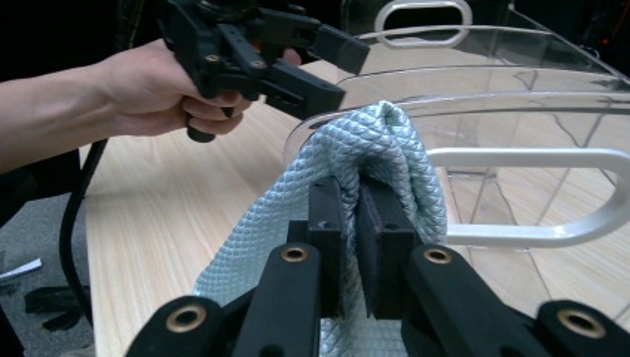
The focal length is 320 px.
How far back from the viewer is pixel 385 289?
0.240ft

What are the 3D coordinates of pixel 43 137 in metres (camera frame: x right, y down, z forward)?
(-0.204, -0.031, 0.241)

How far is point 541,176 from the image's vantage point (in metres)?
0.292

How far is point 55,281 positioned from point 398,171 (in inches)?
50.43

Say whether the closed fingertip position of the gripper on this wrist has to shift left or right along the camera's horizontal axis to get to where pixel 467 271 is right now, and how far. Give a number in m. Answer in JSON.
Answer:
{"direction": "right", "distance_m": 0.021}

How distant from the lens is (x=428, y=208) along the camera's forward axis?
95mm

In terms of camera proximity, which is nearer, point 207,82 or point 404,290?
point 404,290

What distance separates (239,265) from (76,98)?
0.201 metres

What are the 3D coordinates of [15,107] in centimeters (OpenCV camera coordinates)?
(-21.6, -5.1, 23.2)

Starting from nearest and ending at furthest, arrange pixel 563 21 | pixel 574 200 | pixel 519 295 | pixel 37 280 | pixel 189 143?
pixel 519 295, pixel 574 200, pixel 189 143, pixel 37 280, pixel 563 21

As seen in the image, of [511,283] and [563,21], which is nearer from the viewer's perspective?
[511,283]

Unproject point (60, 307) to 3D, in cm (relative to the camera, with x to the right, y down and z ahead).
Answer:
(-72.4, 36.7, 91.2)

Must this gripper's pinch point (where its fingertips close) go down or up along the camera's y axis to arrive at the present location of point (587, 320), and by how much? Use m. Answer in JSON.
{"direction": "down", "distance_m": 0.017}

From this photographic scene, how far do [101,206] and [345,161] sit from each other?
295mm

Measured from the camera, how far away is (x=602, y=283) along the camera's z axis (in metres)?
0.206

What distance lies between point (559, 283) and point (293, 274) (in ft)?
0.735

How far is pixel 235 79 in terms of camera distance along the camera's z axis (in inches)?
6.53

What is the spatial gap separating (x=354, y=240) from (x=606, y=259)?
0.230 metres

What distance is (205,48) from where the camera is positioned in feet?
0.549

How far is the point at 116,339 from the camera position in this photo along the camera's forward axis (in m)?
0.196

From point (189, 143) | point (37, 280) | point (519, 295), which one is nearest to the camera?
point (519, 295)

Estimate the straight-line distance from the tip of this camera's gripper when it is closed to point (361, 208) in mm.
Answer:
25

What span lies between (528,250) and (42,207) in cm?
164.2

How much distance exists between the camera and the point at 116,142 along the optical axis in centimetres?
39.3

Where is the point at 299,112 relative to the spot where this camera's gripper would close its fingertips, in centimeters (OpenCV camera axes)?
(-1.7, -4.3, 6.5)

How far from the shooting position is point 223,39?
180 mm

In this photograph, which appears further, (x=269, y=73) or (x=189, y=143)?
(x=189, y=143)
